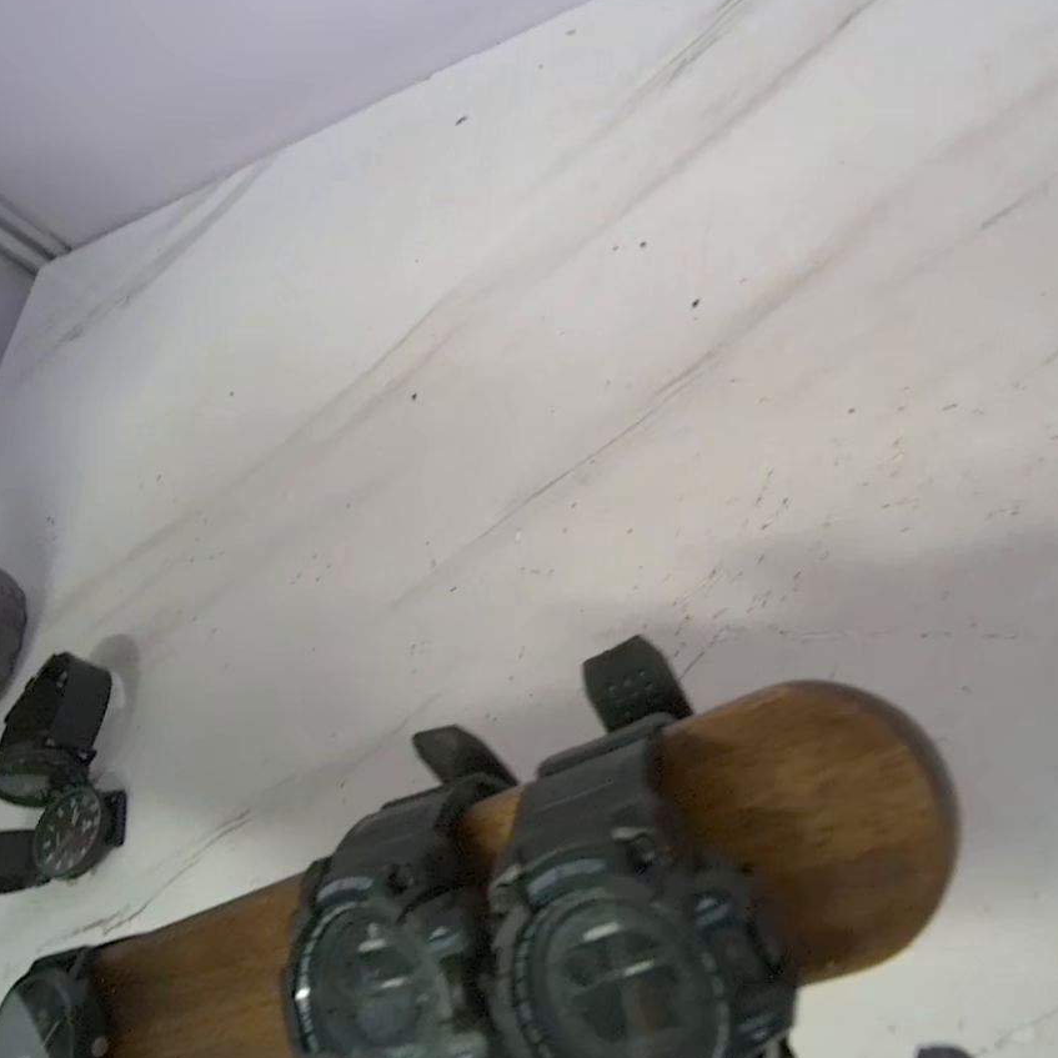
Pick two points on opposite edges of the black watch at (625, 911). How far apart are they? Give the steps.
Physical size ≈ 4.6 cm
Opposite edges: (493, 964), (736, 867)
Size in the image = sqrt((736 - 493)^2 + (964 - 867)^2) = 262 px
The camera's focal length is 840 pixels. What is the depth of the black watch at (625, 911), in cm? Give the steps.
Depth = focal length * physical size / size in the image = 840 * 4.6 / 262 = 14.7 cm
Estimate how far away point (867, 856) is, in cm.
14.2
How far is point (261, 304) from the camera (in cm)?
48.7
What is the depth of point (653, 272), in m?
0.333
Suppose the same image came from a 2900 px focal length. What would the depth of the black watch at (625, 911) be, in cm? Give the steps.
Depth = focal length * physical size / size in the image = 2900 * 4.6 / 262 = 50.9 cm
